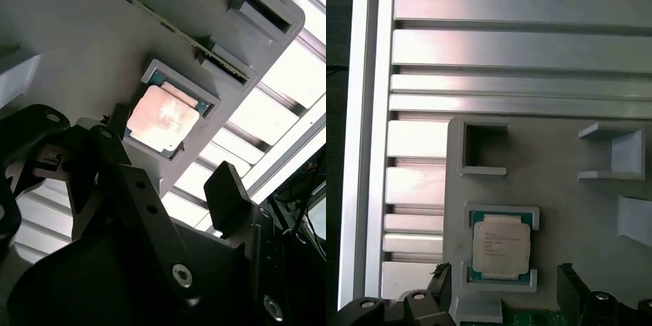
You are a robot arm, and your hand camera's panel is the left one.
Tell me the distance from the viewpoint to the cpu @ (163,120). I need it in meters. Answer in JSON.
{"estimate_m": 0.195}

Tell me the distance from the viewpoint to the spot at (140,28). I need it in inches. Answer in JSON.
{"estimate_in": 6.9}

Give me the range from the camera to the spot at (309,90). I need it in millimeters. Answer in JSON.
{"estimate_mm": 208}

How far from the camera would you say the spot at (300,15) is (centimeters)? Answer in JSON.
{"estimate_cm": 17.0}

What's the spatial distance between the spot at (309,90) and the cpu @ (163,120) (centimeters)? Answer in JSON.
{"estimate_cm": 11.5}

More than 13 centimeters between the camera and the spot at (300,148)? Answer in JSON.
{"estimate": true}

